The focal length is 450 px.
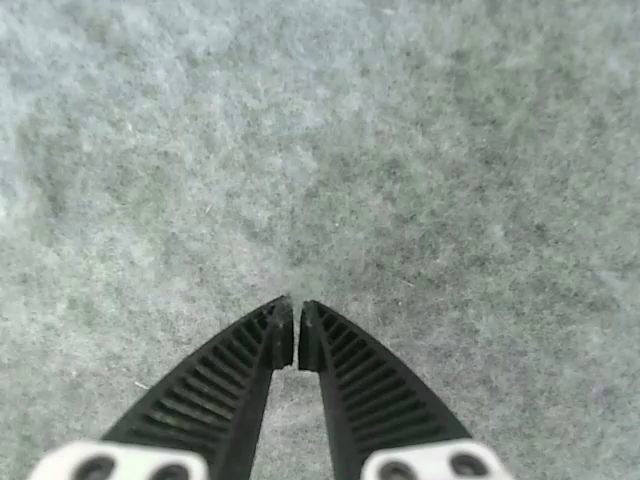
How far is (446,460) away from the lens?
0.07m

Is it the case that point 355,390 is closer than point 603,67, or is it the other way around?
point 355,390

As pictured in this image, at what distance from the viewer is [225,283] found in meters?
0.14

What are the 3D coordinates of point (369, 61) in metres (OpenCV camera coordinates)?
(0.011, -0.051, 0.128)

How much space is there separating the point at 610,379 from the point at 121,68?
17.8 cm

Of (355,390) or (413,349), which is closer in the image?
(355,390)

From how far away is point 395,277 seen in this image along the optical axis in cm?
14.0

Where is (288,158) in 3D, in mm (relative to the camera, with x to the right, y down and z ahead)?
(-12, -24, 133)

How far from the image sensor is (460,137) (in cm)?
13.2

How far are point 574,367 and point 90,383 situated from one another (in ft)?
0.51

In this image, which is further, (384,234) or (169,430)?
(384,234)

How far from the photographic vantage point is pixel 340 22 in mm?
126

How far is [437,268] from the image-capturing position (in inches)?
5.47

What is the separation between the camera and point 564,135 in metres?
0.13

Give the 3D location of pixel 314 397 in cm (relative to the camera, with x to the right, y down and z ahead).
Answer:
(-0.5, 5.1, 14.6)

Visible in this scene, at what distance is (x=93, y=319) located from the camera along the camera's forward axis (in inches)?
5.56

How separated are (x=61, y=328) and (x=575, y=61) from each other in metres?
0.17

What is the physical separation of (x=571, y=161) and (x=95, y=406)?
0.17 meters

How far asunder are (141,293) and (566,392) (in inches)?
5.48

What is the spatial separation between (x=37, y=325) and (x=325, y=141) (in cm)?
10.6

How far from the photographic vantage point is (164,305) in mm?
141
